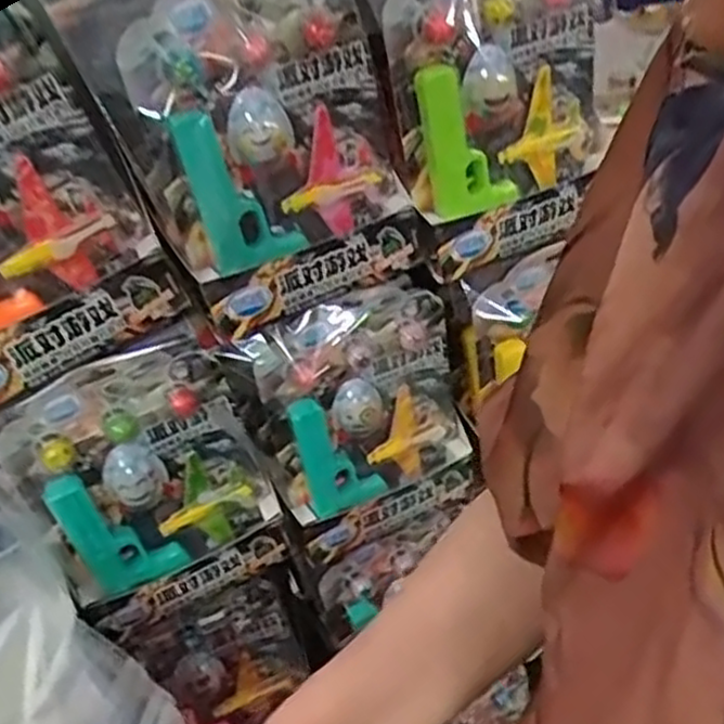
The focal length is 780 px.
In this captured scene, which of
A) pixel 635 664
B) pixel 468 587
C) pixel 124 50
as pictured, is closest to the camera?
pixel 635 664

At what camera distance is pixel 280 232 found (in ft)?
1.619

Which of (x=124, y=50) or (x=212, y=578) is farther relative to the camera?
(x=212, y=578)

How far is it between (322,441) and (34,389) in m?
0.195

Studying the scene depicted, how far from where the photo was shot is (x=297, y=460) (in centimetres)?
57.0

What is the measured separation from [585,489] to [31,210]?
1.112ft

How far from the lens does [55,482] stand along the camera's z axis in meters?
0.490

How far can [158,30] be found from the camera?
41.8cm

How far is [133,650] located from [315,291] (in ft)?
1.001

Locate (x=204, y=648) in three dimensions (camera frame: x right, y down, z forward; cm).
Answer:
(-12.2, 22.2, 60.3)

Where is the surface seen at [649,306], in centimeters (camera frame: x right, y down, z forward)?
(7.8, -1.5, 20.9)

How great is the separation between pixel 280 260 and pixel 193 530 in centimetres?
21.2

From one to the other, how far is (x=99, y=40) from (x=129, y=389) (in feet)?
0.644

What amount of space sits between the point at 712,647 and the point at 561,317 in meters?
0.130

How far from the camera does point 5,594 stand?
0.561m

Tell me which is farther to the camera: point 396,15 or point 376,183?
point 376,183

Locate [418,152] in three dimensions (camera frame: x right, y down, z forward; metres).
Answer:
(0.037, -0.134, 0.505)

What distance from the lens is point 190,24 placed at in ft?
1.408

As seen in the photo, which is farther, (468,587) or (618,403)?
(468,587)

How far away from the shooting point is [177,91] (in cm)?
43.2

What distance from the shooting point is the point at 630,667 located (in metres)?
0.219

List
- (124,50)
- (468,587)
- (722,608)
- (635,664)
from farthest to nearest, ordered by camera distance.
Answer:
(124,50), (468,587), (635,664), (722,608)

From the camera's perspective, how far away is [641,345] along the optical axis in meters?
0.214
